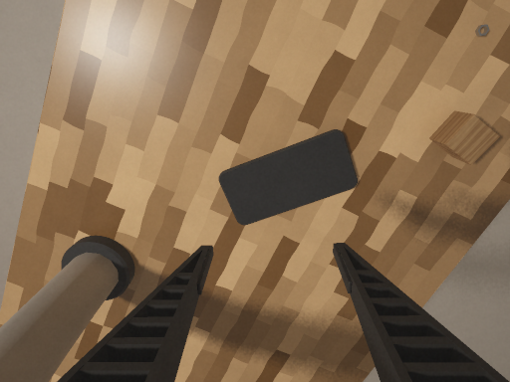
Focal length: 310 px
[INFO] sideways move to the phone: 2.3 centimeters right.
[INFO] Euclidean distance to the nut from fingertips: 33.1 centimeters.
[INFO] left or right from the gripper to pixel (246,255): Left.
